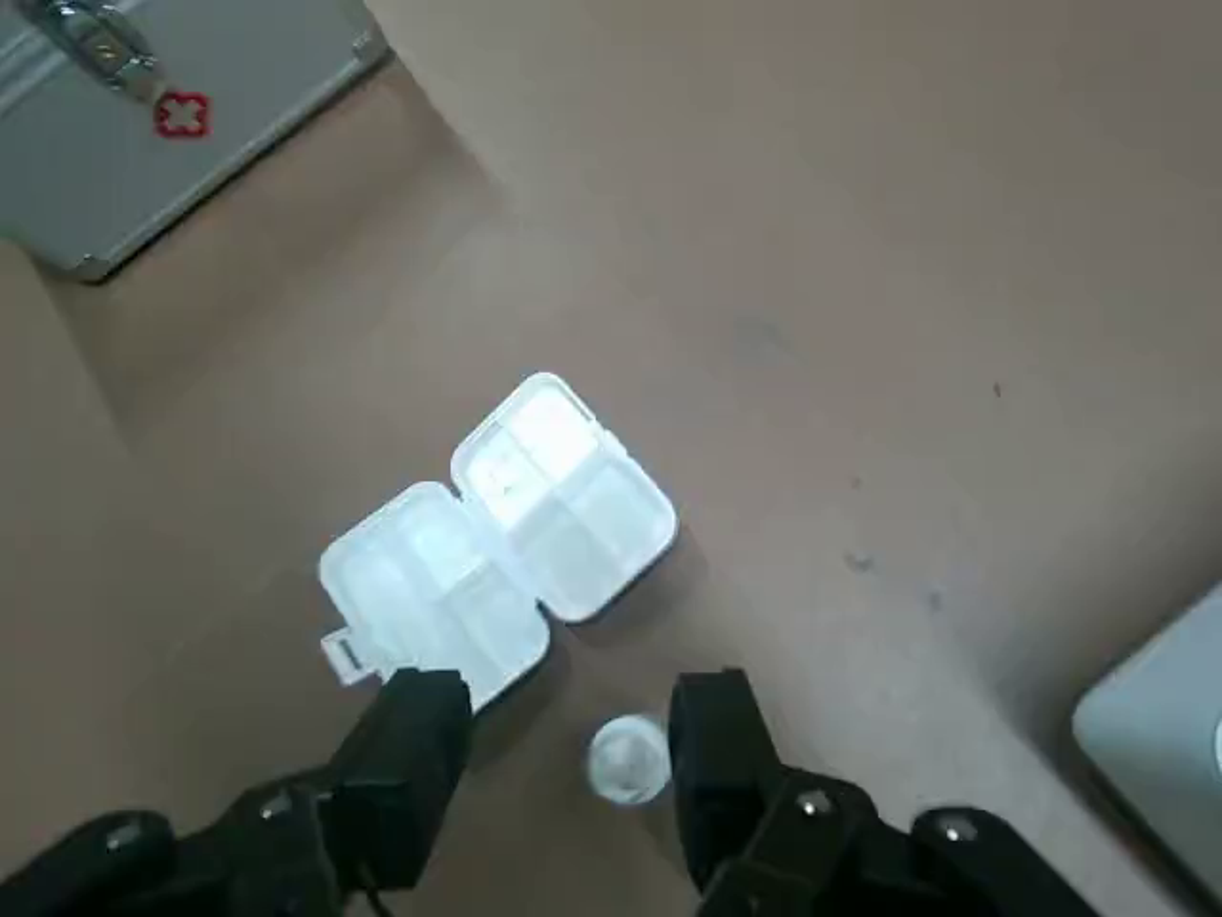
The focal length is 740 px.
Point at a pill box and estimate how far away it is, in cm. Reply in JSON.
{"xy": [501, 535], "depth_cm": 35.6}
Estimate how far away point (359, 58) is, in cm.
45.6
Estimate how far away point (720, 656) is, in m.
0.334
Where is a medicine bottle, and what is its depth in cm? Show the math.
Location: (623, 755)
Edges: (628, 715), (628, 805)
Apparent size = 805 - 715 = 90 px
Real size: about 3.4 cm
Depth = focal length * real size / apparent size = 740 * 3.4 / 90 = 28.0 cm
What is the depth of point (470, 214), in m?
0.427
